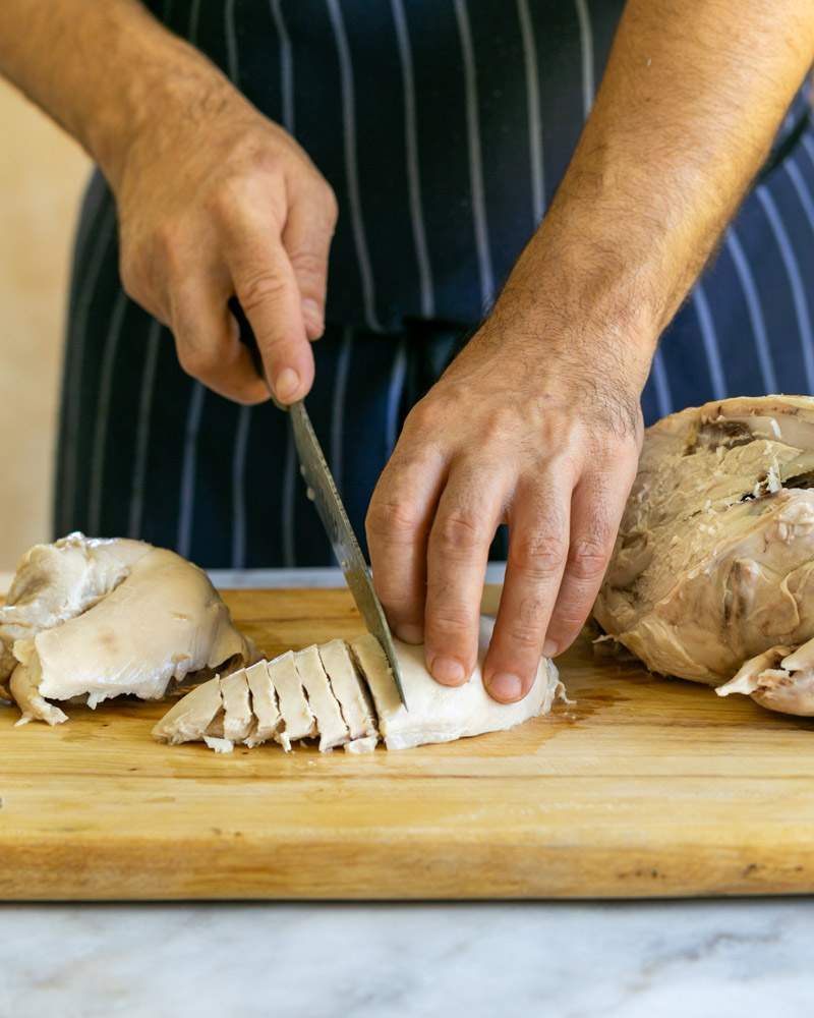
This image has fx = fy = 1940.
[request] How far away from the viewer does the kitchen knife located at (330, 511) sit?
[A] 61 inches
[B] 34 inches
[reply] [B]
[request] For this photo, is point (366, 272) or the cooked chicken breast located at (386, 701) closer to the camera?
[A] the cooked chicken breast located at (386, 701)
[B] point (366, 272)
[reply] [A]
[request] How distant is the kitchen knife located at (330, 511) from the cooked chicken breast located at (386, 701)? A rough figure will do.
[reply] 5 inches
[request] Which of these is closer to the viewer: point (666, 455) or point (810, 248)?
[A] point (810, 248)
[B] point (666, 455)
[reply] [B]
